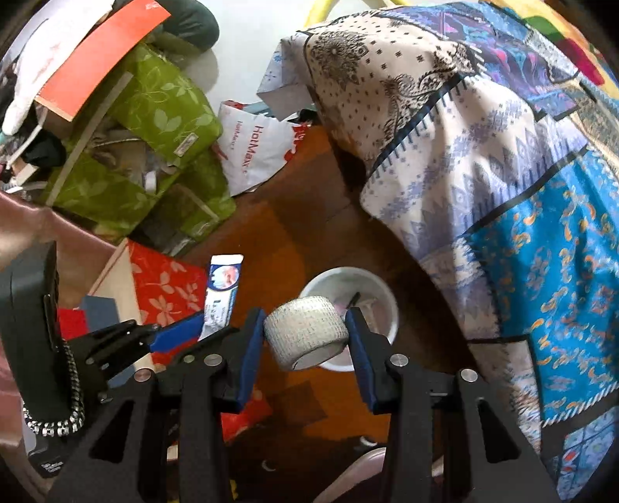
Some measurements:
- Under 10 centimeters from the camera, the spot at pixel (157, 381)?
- yes
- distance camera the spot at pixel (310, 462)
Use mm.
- I'd say 469 millimeters.
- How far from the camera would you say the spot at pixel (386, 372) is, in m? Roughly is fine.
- Looks like 0.07 meters.
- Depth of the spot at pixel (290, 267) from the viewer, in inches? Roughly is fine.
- Depth: 26 inches.
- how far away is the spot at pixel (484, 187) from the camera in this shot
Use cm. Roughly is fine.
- Close to 16 centimeters.
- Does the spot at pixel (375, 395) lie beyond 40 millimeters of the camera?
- yes
